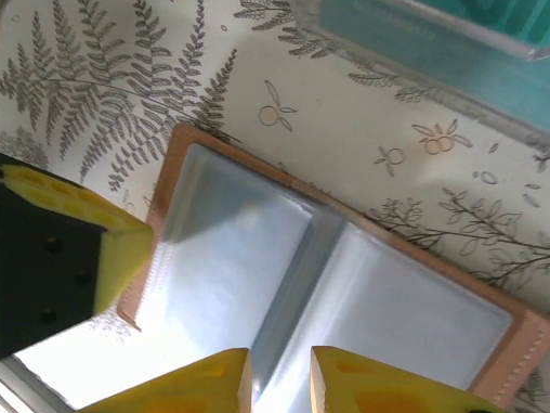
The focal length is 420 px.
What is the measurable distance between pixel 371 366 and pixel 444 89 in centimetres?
9.9

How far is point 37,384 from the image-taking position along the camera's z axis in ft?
0.88

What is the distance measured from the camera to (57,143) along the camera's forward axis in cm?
22.4

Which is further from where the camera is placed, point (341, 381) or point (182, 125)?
point (182, 125)

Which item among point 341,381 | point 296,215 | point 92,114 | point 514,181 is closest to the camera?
point 341,381

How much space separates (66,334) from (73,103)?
0.433 ft

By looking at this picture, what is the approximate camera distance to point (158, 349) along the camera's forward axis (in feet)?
0.70

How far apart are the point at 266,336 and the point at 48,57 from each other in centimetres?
18.0

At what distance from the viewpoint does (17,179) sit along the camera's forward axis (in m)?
0.15

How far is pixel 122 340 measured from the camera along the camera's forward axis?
22.4 cm

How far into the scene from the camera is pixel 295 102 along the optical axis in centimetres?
16.3

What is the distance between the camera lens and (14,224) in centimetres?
12.9

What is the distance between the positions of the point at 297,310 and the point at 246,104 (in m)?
0.08

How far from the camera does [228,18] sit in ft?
0.56

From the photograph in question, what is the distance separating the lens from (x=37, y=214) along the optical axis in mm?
132

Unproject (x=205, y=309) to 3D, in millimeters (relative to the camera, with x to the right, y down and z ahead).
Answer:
(-30, 44, 181)

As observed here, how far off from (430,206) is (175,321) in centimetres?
11.9

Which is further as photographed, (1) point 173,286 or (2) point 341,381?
(1) point 173,286

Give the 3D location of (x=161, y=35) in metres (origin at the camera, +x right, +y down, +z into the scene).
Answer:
(-0.050, -0.075, 0.185)

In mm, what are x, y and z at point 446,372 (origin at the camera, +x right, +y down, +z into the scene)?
(58, 56, 142)

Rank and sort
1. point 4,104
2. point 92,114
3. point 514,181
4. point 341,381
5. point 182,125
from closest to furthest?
point 341,381 < point 514,181 < point 182,125 < point 92,114 < point 4,104

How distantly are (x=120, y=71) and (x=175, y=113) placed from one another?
0.04m
